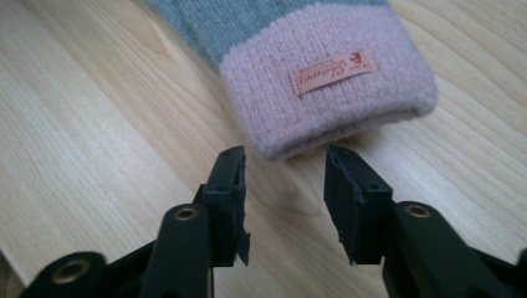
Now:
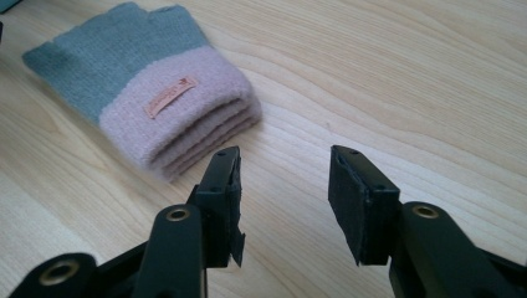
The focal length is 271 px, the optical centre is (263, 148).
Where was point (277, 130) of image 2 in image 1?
[444, 114]
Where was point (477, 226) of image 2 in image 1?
out of view
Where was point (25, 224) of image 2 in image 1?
[130, 161]
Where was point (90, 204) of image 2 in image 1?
[205, 154]
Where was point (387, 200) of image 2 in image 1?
on the gripper
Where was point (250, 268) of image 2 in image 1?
hidden
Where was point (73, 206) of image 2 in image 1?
[185, 153]
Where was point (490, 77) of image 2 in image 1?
out of view
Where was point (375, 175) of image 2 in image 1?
on the gripper
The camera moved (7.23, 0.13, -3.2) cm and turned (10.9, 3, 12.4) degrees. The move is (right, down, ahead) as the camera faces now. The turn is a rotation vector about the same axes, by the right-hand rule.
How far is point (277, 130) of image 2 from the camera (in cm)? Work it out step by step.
In image 1: (444, 114)
Lens distortion: small
Without the rotation = (444, 114) rotated by (-10.9, -3, -12.4) degrees = (416, 131)
Shift in x = 416 - 277 = 139 px
Pixels from centre = 416 - 263 = 153 px
Depth = (focal length * move right - pixels from centre * move ahead) / shift = (271 * 7.23 - 153 * (-3.2)) / 139 = (1959.33 - (-489.6)) / 139 = 2448.93 / 139 = 17.6 cm
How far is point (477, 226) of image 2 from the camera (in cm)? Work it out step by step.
In image 1: out of view, so can't triangulate
Depth by eye ≈ 14.7 cm
